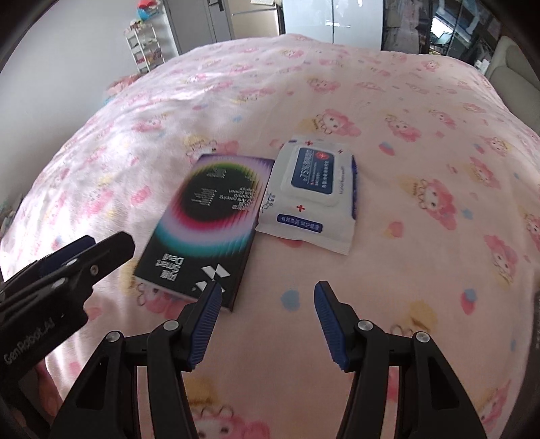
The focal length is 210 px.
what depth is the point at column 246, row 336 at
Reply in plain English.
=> In this image, the depth of the point at column 246, row 336 is roughly 15.5 centimeters.
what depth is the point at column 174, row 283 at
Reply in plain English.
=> In this image, the depth of the point at column 174, row 283 is roughly 16.3 centimeters.
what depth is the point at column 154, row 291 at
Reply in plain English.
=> In this image, the depth of the point at column 154, row 291 is roughly 17.9 centimeters.
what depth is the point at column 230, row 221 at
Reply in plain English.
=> In this image, the depth of the point at column 230, row 221 is roughly 19.8 centimeters.
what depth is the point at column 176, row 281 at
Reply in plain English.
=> In this image, the depth of the point at column 176, row 281 is roughly 16.5 centimeters.
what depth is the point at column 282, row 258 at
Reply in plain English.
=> In this image, the depth of the point at column 282, row 258 is roughly 19.0 centimeters.
